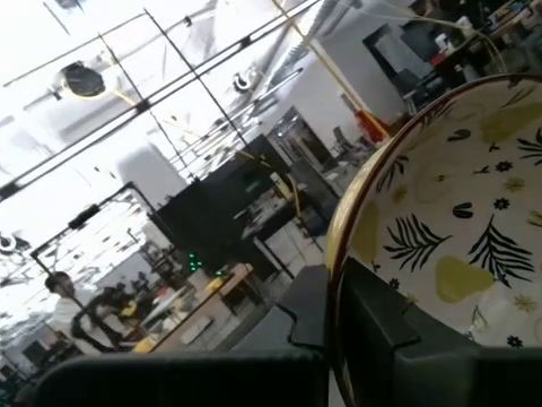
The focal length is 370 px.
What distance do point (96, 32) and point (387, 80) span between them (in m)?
3.227

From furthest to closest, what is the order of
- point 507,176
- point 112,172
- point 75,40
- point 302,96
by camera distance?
point 302,96, point 112,172, point 75,40, point 507,176

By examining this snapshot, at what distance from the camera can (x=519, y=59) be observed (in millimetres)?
3378

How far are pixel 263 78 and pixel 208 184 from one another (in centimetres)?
223.8

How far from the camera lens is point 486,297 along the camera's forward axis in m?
0.140

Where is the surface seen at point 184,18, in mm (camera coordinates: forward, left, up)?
(3522, 816, 1752)

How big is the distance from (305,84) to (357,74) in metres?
0.654

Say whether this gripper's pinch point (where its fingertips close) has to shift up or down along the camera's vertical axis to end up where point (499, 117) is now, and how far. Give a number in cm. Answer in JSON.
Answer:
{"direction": "up", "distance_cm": 5.1}

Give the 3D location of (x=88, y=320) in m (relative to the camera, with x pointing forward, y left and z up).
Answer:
(2.910, 1.417, -0.912)

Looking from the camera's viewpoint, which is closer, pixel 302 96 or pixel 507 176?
pixel 507 176

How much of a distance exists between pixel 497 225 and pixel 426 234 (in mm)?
31

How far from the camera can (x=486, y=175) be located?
13.7 centimetres

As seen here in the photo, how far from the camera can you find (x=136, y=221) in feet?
10.805

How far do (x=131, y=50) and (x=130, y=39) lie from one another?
10.3 centimetres

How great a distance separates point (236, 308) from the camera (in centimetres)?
262.5

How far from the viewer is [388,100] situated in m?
4.572

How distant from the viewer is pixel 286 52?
4.420 meters

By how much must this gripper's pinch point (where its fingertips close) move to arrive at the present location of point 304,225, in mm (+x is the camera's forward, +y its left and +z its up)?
(2888, -260, -161)

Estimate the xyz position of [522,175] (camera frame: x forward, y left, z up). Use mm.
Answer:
(136, -98, 11)

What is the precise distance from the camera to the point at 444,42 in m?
3.595

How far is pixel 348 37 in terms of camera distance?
4.398 metres

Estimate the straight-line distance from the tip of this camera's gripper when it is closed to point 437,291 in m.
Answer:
0.060

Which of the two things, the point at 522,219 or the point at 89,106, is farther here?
the point at 89,106

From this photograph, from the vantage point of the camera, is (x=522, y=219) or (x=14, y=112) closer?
(x=522, y=219)

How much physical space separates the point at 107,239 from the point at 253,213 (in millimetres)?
1404

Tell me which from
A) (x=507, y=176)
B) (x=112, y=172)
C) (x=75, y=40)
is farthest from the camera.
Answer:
(x=112, y=172)

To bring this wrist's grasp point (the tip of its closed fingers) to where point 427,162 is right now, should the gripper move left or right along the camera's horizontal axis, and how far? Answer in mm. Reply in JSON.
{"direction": "right", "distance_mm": 41}
